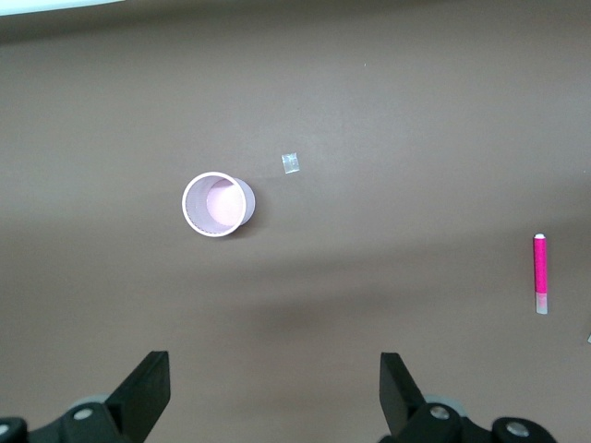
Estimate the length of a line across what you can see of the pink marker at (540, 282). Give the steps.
Physical size ≈ 13.6 cm
Opposite edges: (539, 233), (541, 314)
Apparent size = sqrt((541 - 539)^2 + (314 - 233)^2) = 81 px
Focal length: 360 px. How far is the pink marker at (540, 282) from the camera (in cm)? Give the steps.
Distance from the camera = focal length * physical size / apparent size = 360 * 13.6 / 81 = 60.4 cm
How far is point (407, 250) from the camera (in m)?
0.591
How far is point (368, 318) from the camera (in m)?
0.607
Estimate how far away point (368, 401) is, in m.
0.623
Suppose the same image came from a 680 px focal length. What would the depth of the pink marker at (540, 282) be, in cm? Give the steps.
Distance from the camera = focal length * physical size / apparent size = 680 * 13.6 / 81 = 114.2 cm
